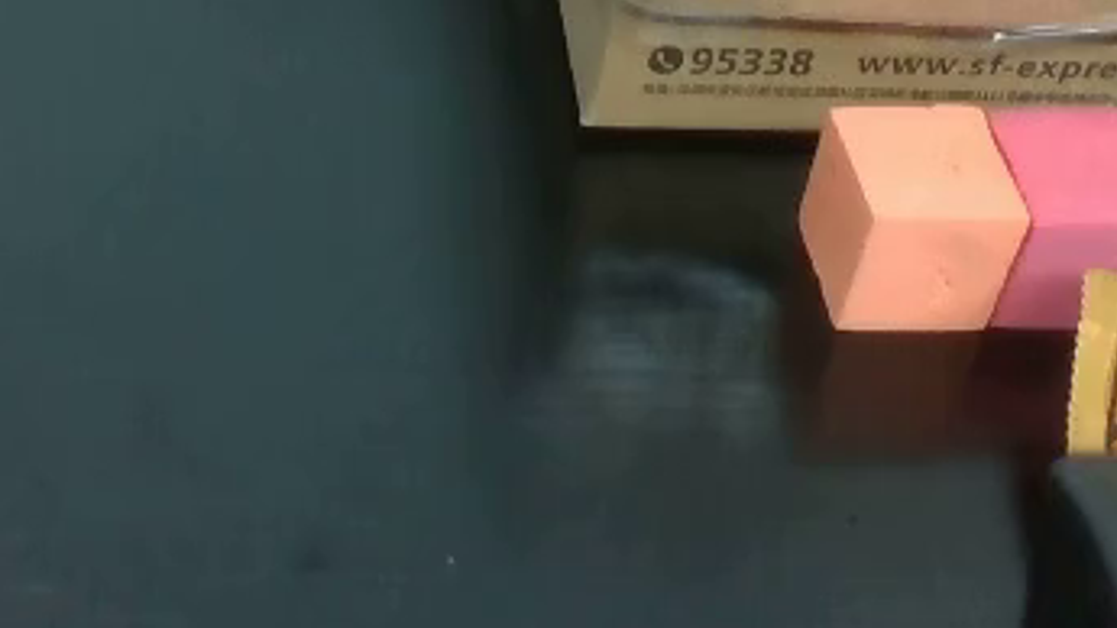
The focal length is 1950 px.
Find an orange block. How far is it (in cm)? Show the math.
Position in the image: (917, 218)
Edge pixels: (801, 220), (1027, 220)
Size in pixels = 1027 − 801 = 226 px
True size ≈ 5.1 cm
Depth = focal length × true size ÷ size in pixels = 1950 × 5.1 ÷ 226 = 44.0 cm
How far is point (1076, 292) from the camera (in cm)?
44.1
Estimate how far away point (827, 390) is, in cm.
42.2
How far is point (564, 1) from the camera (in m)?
0.504
